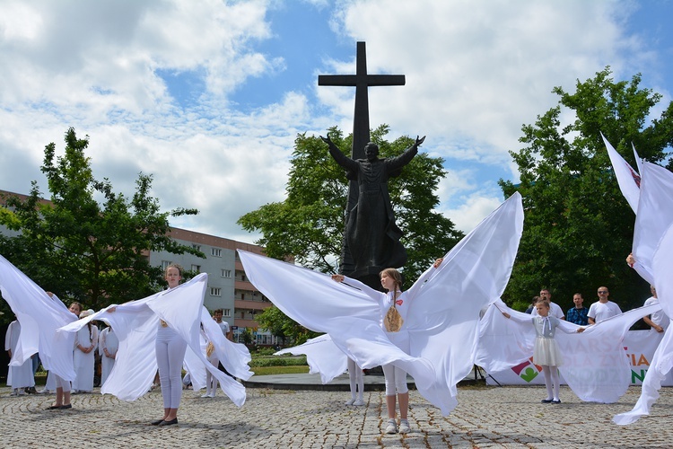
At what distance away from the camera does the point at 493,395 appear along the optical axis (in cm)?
1231

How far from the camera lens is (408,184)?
135 feet

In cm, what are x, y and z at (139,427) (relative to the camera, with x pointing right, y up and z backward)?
(-249, -257, -826)

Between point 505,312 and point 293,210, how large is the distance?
29.3 metres

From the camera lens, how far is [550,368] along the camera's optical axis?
11109 millimetres

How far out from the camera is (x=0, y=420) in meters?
9.65

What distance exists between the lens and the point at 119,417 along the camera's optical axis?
970 centimetres

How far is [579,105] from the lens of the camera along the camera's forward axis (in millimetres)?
35844

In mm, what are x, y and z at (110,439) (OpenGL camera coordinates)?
(-2510, -2390, -7270)

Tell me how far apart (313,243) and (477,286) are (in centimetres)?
3374

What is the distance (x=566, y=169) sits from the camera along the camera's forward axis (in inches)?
1309

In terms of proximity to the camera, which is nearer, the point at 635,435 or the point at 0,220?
the point at 635,435

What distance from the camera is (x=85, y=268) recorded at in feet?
85.2

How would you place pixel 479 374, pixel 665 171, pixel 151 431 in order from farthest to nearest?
pixel 479 374 > pixel 151 431 > pixel 665 171

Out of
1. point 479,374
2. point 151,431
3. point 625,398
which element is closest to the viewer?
point 151,431

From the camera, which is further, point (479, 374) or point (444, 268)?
point (479, 374)

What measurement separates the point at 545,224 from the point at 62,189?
2325cm

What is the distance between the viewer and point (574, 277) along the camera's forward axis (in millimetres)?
31297

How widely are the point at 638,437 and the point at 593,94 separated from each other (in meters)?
32.4

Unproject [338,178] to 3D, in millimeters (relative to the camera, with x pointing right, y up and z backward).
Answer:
(141, 2905, -41094)

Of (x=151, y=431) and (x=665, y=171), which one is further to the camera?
(x=151, y=431)

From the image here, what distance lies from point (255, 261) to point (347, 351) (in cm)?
150

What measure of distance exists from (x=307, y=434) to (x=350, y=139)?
35.9m
